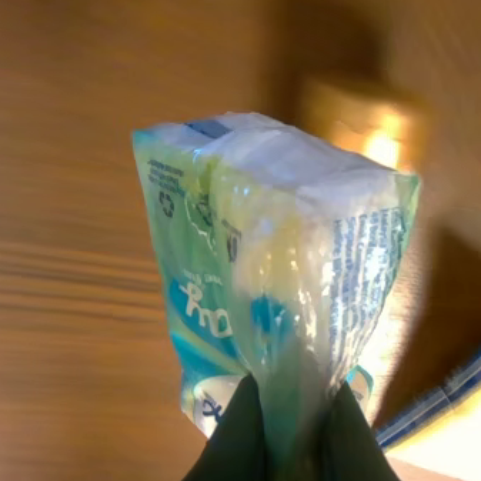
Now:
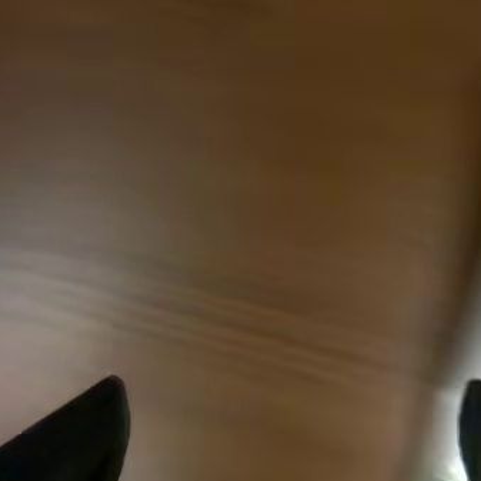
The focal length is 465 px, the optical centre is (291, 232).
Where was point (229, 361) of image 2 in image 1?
[19, 315]
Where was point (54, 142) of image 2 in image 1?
out of view
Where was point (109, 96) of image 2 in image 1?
out of view
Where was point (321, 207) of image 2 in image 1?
[112, 127]
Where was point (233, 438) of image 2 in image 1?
[36, 402]
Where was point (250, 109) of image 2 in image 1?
[11, 6]
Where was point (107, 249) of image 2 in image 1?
out of view
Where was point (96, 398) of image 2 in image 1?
on the gripper
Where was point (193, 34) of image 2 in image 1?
out of view
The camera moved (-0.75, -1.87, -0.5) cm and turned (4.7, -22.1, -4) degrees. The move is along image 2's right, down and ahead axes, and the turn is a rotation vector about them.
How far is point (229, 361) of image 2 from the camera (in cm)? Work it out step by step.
Match in image 1: (19, 315)
Lens distortion: small
Without the rotation = (19, 315) rotated by (-4.7, 22.1, 4) degrees = (216, 331)
Disparity in y = 331 - 361 = -30 px
Pixels from centre = 331 - 232 = 99 px
Depth = (focal length * move down - pixels from centre * move ahead) / disparity = (465 * (-1.87) - 99 * (-0.5)) / (-30) = (-869.55 - (-49.5)) / (-30) = -820.05 / (-30) = 27.3 cm
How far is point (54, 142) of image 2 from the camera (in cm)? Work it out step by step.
Match in image 1: out of view, so can't triangulate
Depth: about 24.4 cm
